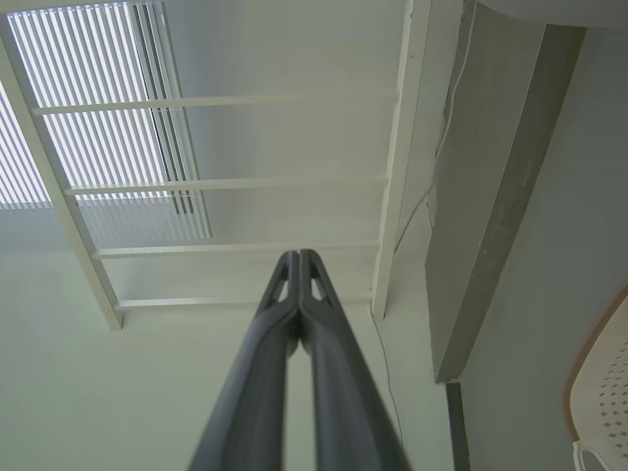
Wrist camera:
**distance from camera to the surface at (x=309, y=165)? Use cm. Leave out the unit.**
101.8

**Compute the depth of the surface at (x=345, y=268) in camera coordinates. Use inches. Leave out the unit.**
41.8

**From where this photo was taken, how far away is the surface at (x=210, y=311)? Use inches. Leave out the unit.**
40.5

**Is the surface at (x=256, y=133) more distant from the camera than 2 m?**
No

